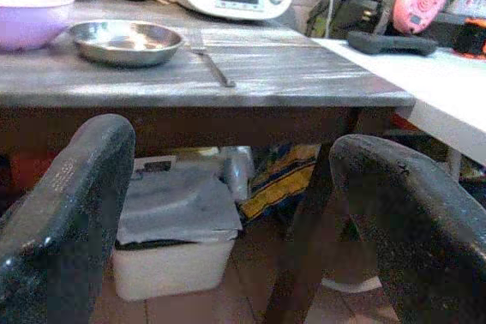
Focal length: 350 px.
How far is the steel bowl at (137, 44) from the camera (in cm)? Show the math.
True size ≈ 13.9 cm
Edges: (73, 38), (177, 48)
Size in the image = √((177 - 73)² + (48 - 38)²) = 104 px
Depth = focal length · true size / size in the image = 350 · 13.9 / 104 = 46.8 cm
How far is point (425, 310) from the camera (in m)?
0.066
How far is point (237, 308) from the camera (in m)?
0.923
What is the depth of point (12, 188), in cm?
92.5
